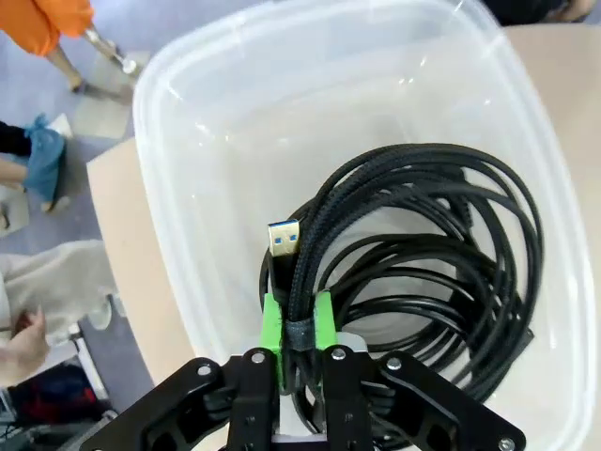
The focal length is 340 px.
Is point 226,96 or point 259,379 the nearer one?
point 259,379

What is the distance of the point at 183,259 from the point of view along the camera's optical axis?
0.489 ft

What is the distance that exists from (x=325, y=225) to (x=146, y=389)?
4.291 feet

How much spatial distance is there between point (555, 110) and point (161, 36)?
1410 millimetres

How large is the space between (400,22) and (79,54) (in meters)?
1.653

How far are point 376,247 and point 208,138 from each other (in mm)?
143

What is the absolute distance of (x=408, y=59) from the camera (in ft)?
0.722

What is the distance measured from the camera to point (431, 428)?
0.276ft

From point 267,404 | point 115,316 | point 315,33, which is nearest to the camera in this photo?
point 267,404

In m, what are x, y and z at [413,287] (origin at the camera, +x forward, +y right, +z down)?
(0.229, 0.080, 0.040)

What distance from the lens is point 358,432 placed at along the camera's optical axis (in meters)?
0.073

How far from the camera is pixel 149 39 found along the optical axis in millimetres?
1169

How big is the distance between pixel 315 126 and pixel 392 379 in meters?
0.206

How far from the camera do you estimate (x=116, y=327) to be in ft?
3.708

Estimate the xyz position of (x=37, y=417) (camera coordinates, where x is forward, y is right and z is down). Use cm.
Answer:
(97.0, -112.0, 79.3)

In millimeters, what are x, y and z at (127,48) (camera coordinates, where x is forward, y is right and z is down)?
(1176, -737, -781)

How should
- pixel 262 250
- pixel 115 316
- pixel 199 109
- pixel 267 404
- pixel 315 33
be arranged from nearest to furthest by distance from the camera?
pixel 267 404
pixel 315 33
pixel 199 109
pixel 262 250
pixel 115 316

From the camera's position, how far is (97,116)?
119.8 centimetres

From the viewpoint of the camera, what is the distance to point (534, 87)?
25.8cm

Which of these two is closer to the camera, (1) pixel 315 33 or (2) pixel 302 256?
(2) pixel 302 256

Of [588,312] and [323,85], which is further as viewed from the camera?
[323,85]

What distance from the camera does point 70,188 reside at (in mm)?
1198

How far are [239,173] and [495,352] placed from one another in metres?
0.219
